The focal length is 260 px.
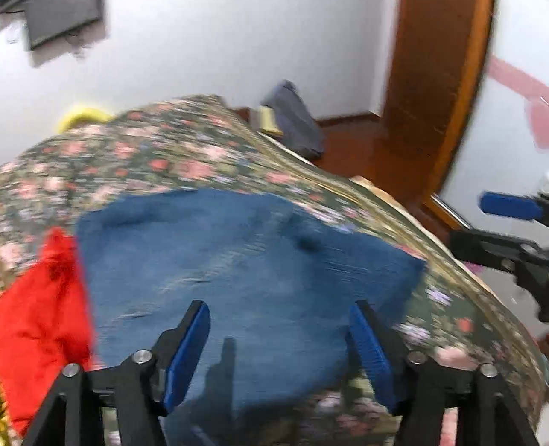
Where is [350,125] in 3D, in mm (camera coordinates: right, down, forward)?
(604, -795, 1954)

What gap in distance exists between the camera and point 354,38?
145.7cm

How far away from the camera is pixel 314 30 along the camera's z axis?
51.45 inches

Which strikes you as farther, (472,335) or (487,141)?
(487,141)

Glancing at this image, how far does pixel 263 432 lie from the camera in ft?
0.486

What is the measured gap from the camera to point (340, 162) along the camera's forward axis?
59.55 inches

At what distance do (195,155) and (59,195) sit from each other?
314 mm

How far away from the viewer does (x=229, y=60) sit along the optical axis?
1224 millimetres

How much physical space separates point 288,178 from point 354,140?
1503mm

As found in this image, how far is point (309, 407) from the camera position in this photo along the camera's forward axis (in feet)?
0.542

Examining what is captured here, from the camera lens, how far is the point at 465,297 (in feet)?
0.804

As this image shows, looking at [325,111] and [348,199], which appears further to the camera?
[325,111]

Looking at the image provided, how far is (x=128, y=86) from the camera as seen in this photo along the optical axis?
3.398ft

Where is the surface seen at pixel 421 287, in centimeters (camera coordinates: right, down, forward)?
(16.9, 7.2, 26.0)

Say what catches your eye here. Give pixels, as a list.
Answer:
- red garment [36,330]
- folded blue garment [237,271]

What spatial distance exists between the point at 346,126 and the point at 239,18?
3.883ft

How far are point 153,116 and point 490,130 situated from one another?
3.930 ft

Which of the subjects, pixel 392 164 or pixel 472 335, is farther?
pixel 392 164
